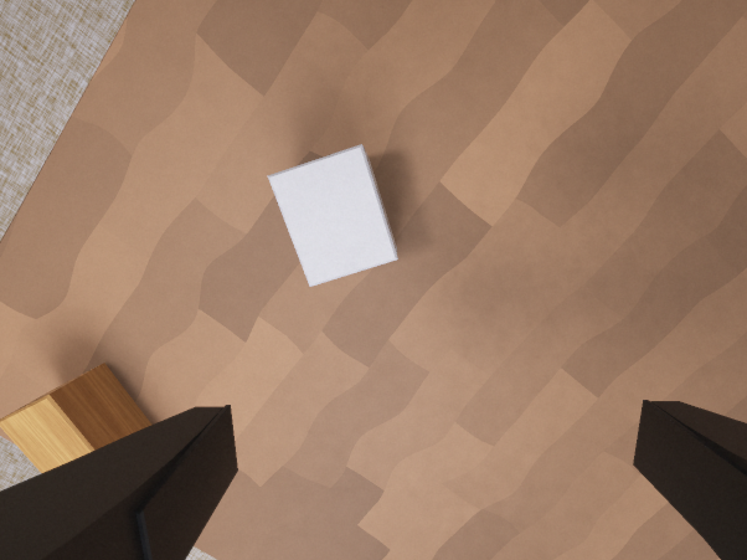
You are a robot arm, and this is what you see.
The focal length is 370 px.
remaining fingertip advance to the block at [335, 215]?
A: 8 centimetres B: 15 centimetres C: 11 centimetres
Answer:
C
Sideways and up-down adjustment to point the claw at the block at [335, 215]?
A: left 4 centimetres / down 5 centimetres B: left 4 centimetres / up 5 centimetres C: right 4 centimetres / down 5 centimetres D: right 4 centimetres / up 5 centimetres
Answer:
B
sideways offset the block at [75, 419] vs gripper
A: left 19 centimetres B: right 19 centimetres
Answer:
A
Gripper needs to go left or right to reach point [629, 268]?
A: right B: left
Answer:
A
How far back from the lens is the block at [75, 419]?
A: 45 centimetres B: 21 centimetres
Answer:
B
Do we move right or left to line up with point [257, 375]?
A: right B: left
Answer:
B
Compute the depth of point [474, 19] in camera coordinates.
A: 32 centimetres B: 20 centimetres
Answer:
B
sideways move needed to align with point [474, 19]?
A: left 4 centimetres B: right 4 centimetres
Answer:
B
